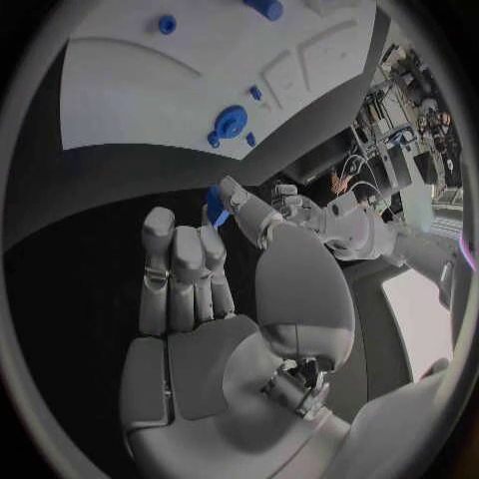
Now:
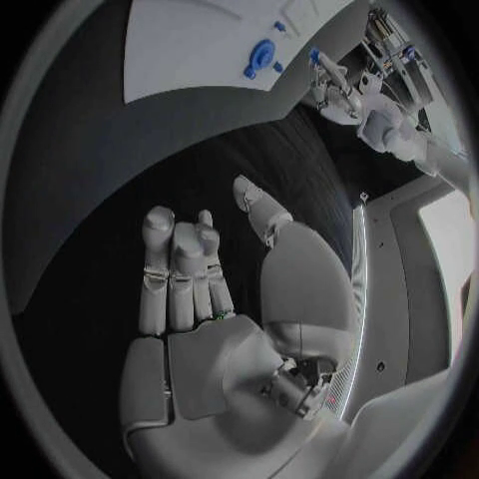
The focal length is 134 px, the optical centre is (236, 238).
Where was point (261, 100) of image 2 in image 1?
[232, 166]
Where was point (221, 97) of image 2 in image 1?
[179, 157]
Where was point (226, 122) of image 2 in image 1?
[187, 181]
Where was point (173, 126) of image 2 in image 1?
[120, 176]
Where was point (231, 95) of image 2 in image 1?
[192, 157]
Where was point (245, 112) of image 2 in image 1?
[212, 175]
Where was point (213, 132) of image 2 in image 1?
[172, 188]
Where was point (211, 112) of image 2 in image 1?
[167, 170]
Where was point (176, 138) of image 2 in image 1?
[125, 187]
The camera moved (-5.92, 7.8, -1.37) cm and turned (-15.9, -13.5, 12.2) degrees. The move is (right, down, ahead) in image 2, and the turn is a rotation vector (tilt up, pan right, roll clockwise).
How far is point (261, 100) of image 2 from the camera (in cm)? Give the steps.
Same point in image 1: (232, 166)
Lens distortion: too large to triangulate
Depth ≈ 35.6 cm
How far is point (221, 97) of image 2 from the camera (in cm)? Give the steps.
Same point in image 1: (179, 157)
Lens distortion: too large to triangulate
Depth ≈ 23.6 cm
